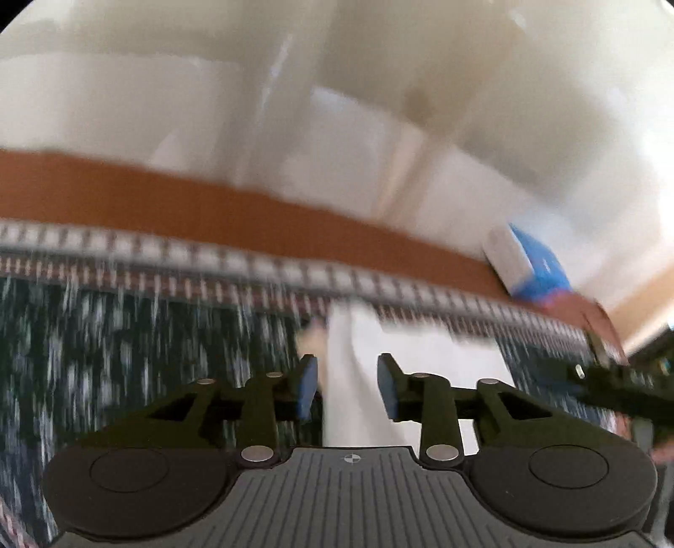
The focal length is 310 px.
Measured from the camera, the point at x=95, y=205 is 21.3 cm away.
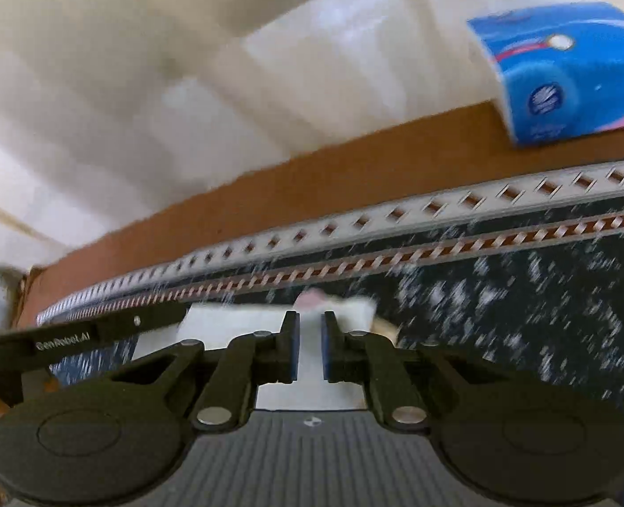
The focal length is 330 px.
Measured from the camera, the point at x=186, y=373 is 7.1 cm away.
